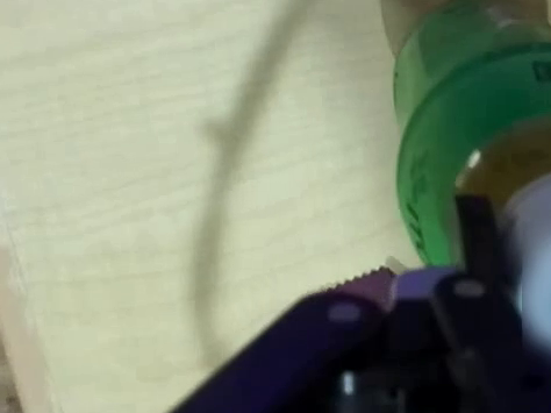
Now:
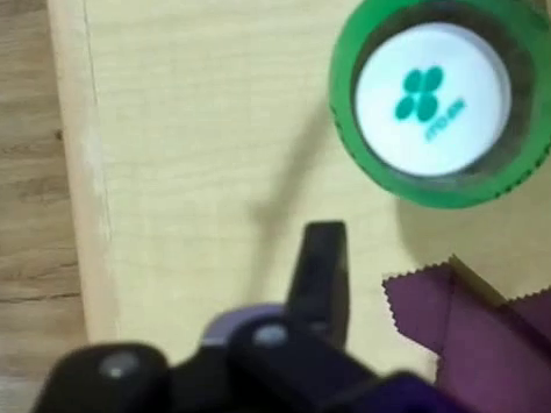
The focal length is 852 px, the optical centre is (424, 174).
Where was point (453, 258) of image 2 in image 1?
[391, 261]
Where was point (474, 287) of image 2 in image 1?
hidden
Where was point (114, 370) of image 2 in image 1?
on the gripper
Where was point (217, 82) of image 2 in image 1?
[114, 111]
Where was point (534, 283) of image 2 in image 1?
hidden
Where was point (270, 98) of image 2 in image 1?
[173, 121]
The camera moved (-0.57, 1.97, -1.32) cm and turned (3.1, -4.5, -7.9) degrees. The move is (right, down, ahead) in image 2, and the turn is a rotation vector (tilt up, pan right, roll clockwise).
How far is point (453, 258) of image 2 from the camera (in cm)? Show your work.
In image 1: (391, 261)
Lens distortion: small
Corrected for the turn = (391, 261) rotated by (-3.1, 4.5, 7.9) degrees = (443, 307)
Disparity in y = 307 − 258 = 49 px
Pixels from centre = 307 − 174 = 133 px
Depth = (focal length × move down − pixels from centre × move ahead) ÷ disparity = (852 × 1.97 − 133 × (-1.32)) ÷ 49 = (1678.44 − (-175.56)) ÷ 49 = 1854 ÷ 49 = 37.8 cm
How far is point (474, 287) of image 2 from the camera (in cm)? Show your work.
In image 1: hidden, so can't triangulate
Depth ≈ 38.9 cm
